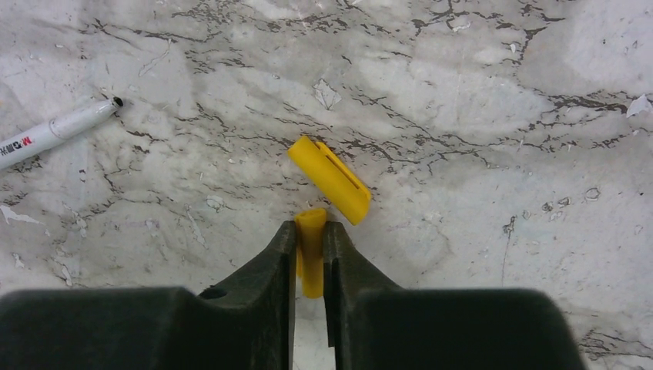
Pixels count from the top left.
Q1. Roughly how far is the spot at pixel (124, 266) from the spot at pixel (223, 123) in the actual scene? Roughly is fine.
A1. 9 cm

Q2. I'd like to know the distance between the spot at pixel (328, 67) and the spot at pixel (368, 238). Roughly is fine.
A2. 8 cm

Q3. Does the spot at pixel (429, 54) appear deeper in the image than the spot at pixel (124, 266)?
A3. no

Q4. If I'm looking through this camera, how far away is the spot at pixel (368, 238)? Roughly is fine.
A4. 15 cm

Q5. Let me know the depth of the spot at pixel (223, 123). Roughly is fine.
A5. 14 cm

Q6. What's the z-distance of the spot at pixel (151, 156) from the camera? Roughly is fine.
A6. 14 cm

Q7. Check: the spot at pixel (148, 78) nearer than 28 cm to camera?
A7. yes

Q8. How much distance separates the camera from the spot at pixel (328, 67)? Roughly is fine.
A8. 13 cm

